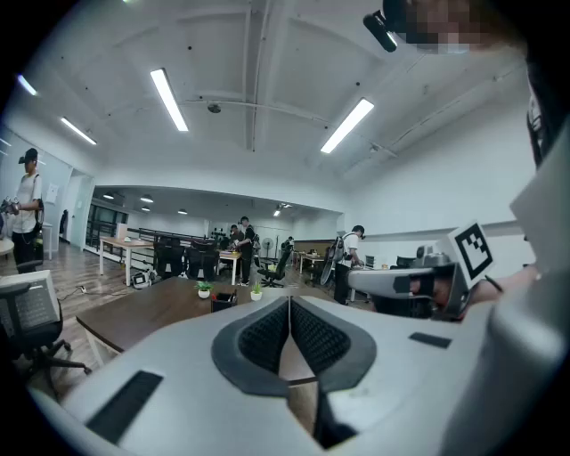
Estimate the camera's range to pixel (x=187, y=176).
283.5 cm

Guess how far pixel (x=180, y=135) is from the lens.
265.8 cm

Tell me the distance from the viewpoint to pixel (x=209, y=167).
298.3 cm

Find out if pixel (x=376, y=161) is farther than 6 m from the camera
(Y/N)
N

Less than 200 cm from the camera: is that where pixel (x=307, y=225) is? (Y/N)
N

